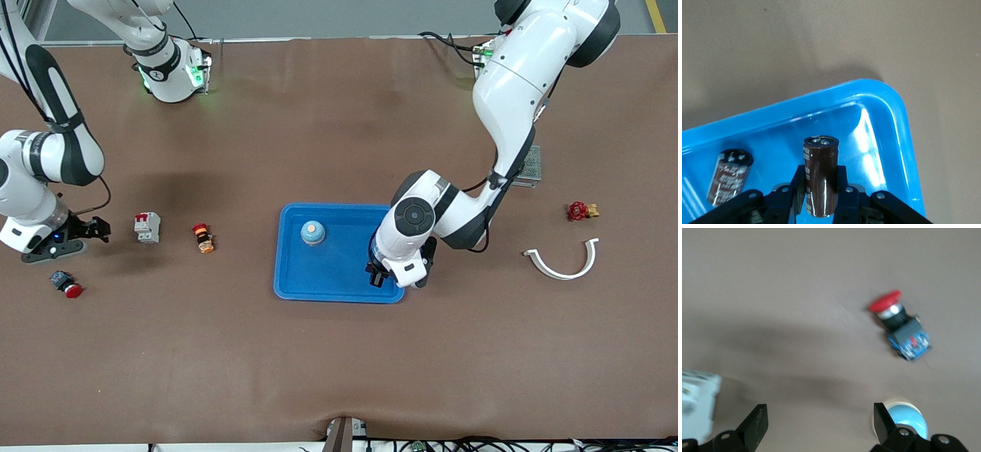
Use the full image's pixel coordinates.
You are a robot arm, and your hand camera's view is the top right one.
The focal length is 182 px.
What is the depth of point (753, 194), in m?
0.11
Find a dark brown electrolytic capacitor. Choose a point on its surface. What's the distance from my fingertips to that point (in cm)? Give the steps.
Where the fingertips would meet: pixel (821, 182), depth ≈ 16.4 cm
Dark brown electrolytic capacitor: pixel (821, 158), depth ≈ 13.6 cm
Ahead = object depth - fingertip depth = 13.6 - 16.4 = -2.8 cm
Right of the fingertips ≈ 0.1 cm
Down from the fingertips ≈ -2.9 cm
Total distance = √(ahead² + right² + down²) = √((-2.8)² + 0.1² + (-2.9)²) = 4.0 cm
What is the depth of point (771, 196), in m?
0.12
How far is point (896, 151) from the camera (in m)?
0.16
